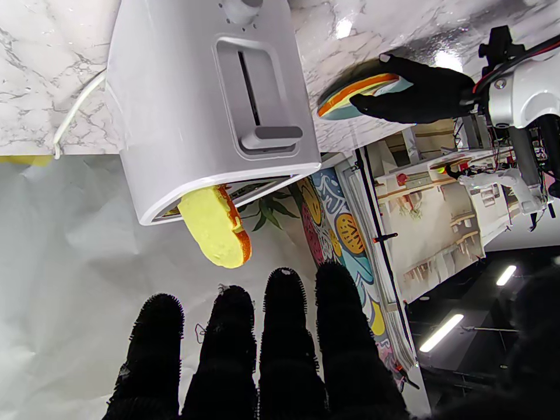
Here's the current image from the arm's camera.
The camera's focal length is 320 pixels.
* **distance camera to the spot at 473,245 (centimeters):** 320.2
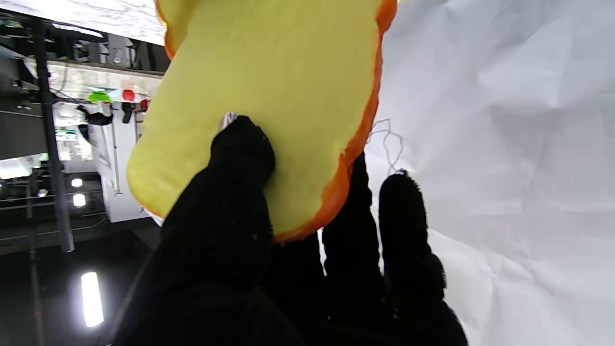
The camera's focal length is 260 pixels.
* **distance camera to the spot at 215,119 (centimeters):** 11.4
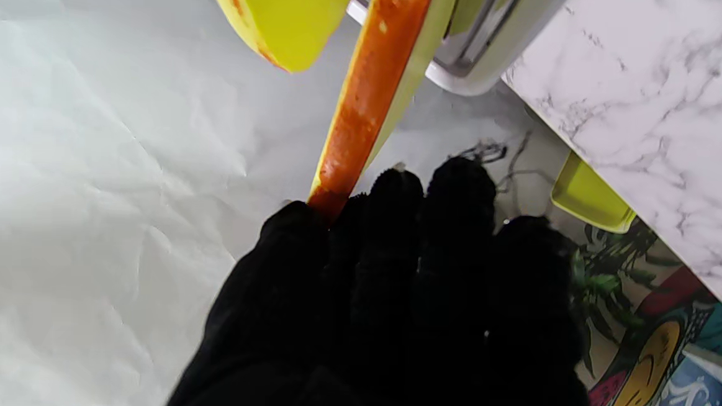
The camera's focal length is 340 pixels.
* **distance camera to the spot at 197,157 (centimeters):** 69.5
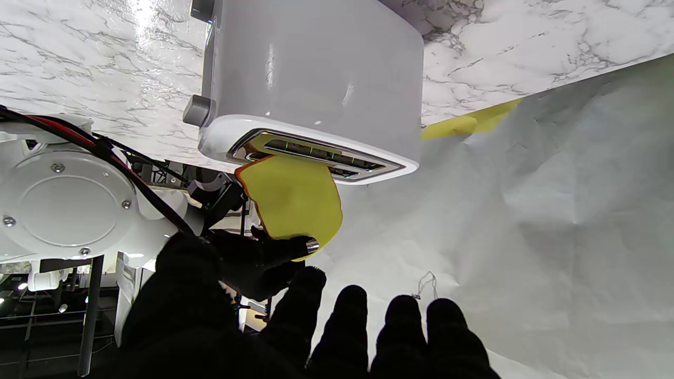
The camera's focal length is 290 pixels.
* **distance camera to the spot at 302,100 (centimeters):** 22.3
